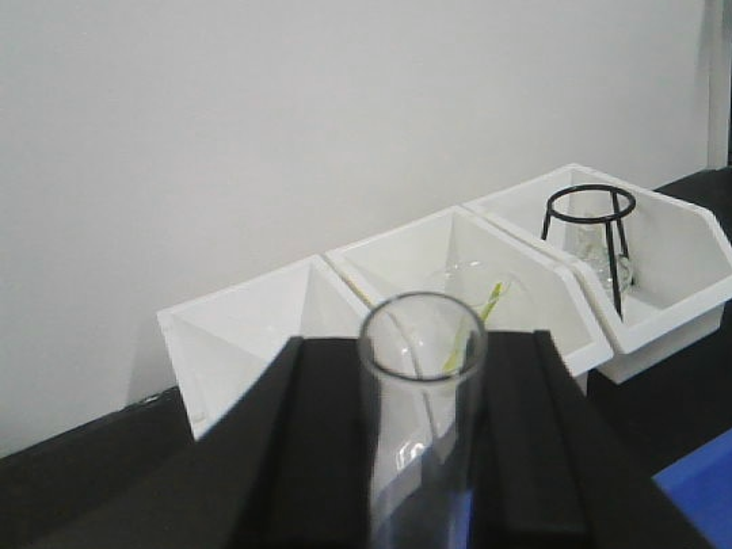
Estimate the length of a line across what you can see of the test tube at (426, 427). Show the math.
Real span ≈ 1.5 cm
Endpoints: (369, 427), (475, 427)
Apparent span = 475 - 369 = 106 px
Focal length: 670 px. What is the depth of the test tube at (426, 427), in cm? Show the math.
Depth = focal length · real span / apparent span = 670 · 1.5 / 106 = 9.5 cm
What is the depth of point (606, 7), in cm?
80.2
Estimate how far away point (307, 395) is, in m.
0.100
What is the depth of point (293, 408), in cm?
9.6
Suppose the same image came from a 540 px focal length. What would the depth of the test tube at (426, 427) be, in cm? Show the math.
Depth = focal length · real span / apparent span = 540 · 1.5 / 106 = 7.6 cm
